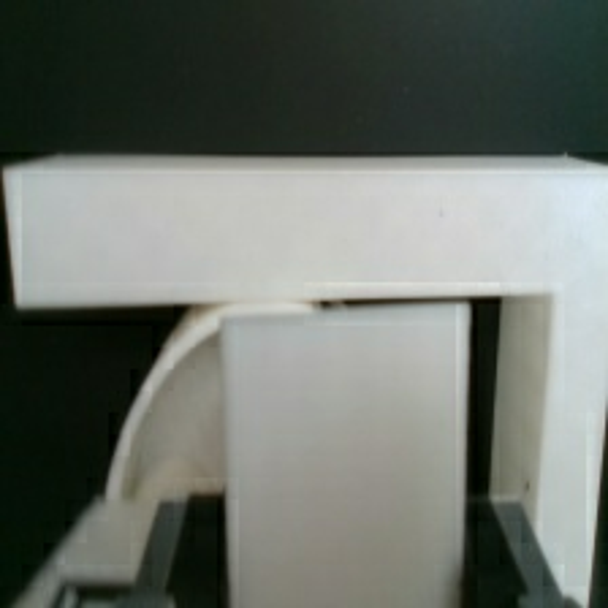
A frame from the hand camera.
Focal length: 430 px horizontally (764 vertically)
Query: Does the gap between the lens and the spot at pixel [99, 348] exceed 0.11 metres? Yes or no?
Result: Yes
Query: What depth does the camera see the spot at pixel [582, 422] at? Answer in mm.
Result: 132
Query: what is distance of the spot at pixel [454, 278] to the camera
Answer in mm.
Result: 123
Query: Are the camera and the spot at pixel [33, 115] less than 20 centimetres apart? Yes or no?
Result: Yes
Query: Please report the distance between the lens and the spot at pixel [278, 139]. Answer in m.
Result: 0.143
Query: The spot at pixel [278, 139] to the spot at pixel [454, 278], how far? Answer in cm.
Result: 6.2
